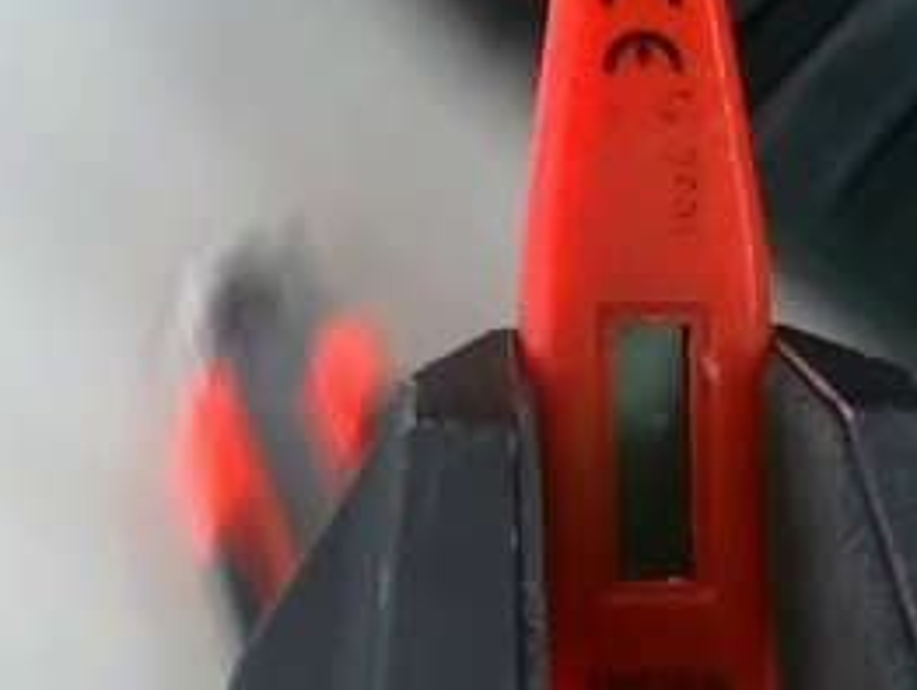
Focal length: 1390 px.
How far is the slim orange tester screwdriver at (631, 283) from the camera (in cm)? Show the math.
Physical size ~ 1.6 cm
Edge pixels: (518, 285), (763, 281)
Size in pixels = sqrt((763 - 518)**2 + (285 - 281)**2) = 245 px
Distance from the camera = focal length * physical size / size in pixels = 1390 * 1.6 / 245 = 9.1 cm
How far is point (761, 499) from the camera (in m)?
0.09
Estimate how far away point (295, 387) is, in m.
0.20
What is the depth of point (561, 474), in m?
0.09
